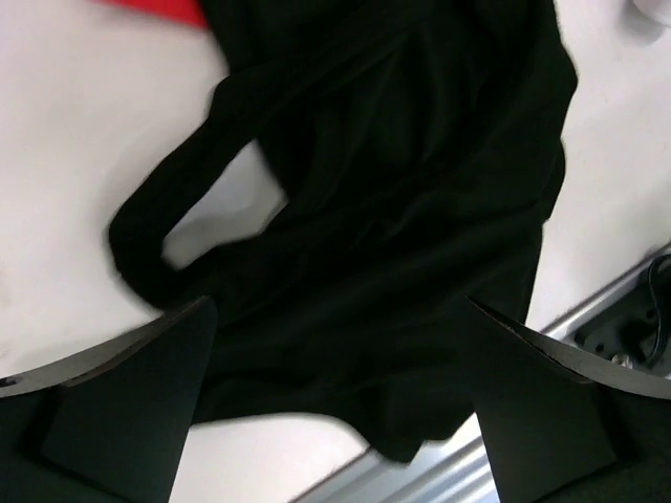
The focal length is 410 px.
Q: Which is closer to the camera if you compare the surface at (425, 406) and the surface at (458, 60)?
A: the surface at (458, 60)
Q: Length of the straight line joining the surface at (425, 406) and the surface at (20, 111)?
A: about 27.8 centimetres
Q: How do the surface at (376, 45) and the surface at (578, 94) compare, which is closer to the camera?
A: the surface at (376, 45)
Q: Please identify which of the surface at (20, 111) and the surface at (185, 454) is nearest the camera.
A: the surface at (20, 111)
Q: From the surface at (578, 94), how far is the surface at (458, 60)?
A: about 9.6 centimetres
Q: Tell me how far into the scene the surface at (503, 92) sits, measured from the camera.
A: about 19.1 centimetres
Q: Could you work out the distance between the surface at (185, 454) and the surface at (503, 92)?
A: about 28.8 centimetres
